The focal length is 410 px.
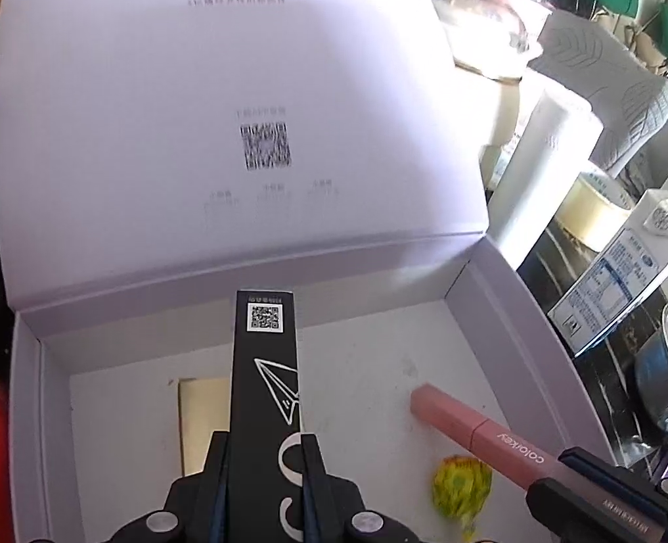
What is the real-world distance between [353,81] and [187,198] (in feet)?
0.30

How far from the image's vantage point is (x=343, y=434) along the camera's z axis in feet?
0.56

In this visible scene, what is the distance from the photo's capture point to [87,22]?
0.13 metres

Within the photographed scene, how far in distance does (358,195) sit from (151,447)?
0.14 m

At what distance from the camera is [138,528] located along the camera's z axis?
6.2 cm

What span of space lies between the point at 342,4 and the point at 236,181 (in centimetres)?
11.2

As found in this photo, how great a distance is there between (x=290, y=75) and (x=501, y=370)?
17.4cm

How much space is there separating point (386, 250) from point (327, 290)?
33 mm

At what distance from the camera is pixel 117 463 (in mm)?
139

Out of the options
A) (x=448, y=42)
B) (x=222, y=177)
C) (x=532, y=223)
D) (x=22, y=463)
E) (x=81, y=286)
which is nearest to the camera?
(x=22, y=463)

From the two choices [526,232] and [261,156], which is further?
[526,232]

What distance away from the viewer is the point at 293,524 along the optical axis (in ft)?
0.27

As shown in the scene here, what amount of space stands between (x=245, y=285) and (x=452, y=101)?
14.1 centimetres

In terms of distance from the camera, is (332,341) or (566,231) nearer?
(332,341)

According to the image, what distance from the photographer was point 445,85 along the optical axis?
191 millimetres

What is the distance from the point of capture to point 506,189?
0.778ft

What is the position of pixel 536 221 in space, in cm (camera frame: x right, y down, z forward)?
(13.1, -3.7, 23.7)

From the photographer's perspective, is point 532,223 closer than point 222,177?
No

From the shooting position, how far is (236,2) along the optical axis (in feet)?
0.50

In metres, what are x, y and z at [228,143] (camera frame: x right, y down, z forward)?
(-0.039, -0.051, 0.150)

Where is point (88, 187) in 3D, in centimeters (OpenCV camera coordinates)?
(-9.0, -3.6, 13.0)

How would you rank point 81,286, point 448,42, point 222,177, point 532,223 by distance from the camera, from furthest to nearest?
point 532,223 > point 448,42 > point 222,177 > point 81,286

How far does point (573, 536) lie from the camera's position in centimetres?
9.2
